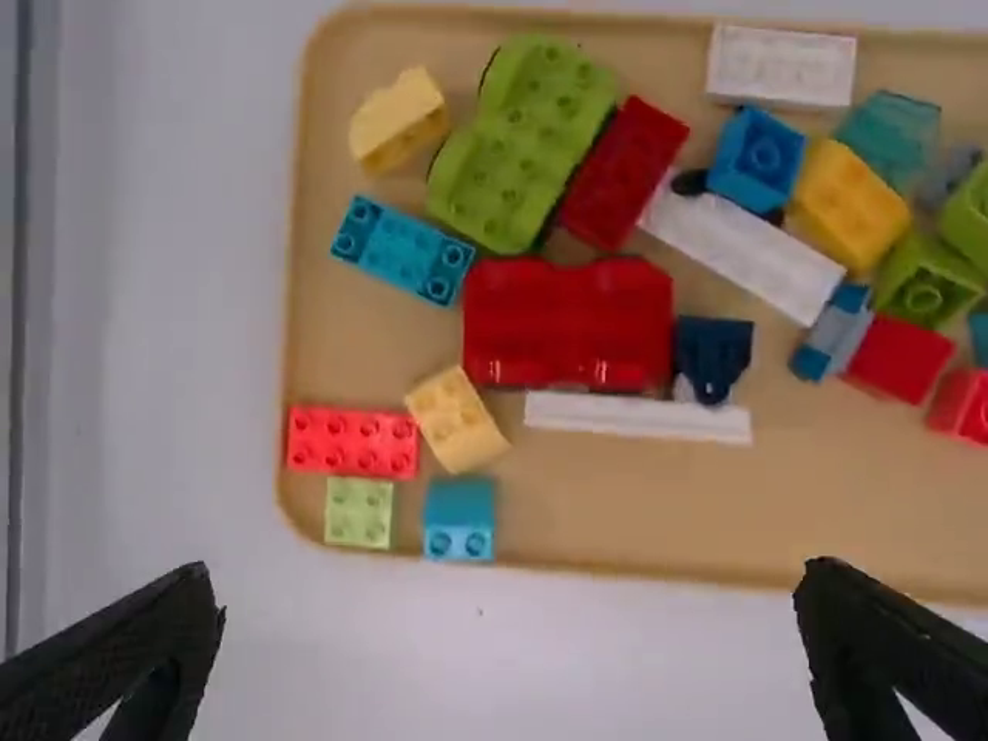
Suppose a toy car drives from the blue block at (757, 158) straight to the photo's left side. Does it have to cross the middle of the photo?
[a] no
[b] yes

b

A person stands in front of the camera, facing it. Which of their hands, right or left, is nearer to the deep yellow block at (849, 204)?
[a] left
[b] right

a

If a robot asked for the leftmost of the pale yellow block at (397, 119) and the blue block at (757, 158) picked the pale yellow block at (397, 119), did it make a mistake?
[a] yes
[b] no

b

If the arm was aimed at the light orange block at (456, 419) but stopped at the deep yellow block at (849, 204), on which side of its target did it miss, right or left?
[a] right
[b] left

a

